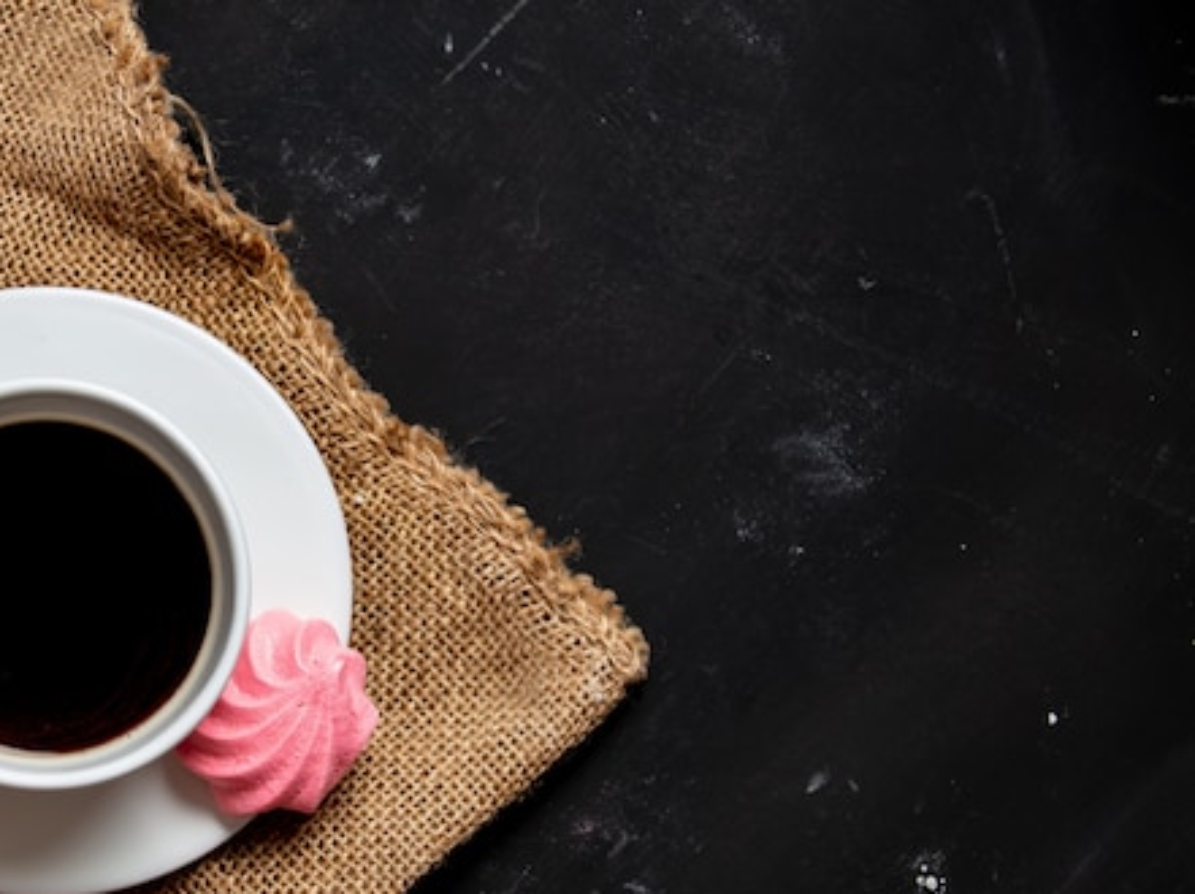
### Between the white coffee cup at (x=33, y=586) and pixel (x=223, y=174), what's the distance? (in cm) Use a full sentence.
As the crow flies, the white coffee cup at (x=33, y=586) to pixel (x=223, y=174) is 13.8 cm.

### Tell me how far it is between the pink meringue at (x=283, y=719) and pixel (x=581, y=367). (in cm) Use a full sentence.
The distance of the pink meringue at (x=283, y=719) from pixel (x=581, y=367) is about 13.4 cm.

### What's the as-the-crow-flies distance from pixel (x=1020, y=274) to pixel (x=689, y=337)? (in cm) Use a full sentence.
Pixel (x=689, y=337) lies at a distance from pixel (x=1020, y=274) of about 9.1 cm.

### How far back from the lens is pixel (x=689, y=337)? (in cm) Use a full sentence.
In this image, the depth of pixel (x=689, y=337) is roughly 77.2 cm.

